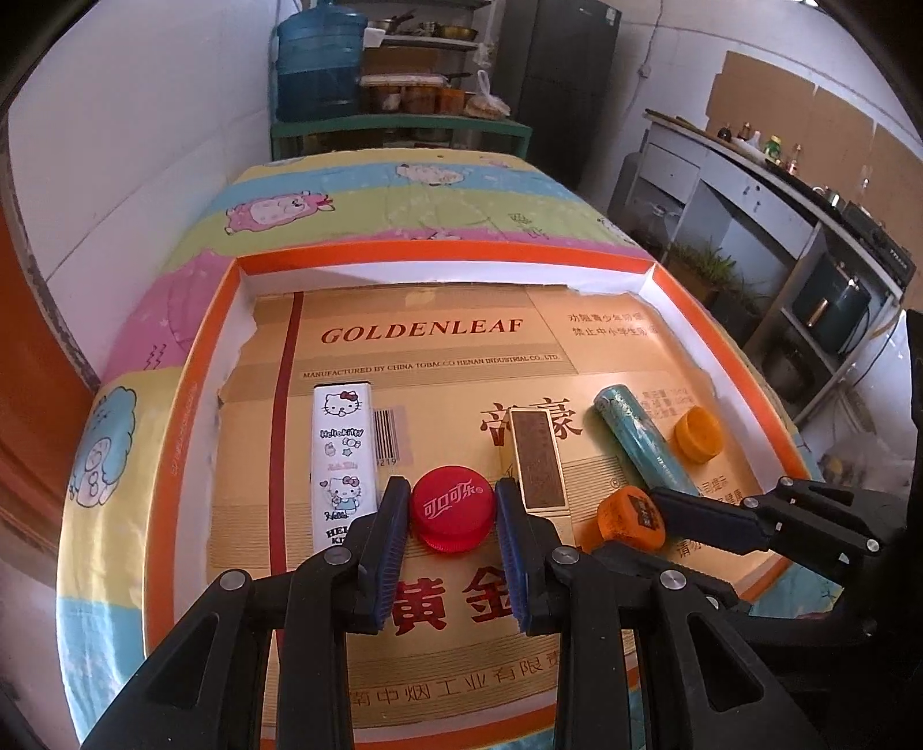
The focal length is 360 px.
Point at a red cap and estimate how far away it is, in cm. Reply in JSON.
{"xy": [453, 511], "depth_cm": 11.3}
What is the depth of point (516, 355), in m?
0.186
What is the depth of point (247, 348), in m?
0.167
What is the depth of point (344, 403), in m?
0.136
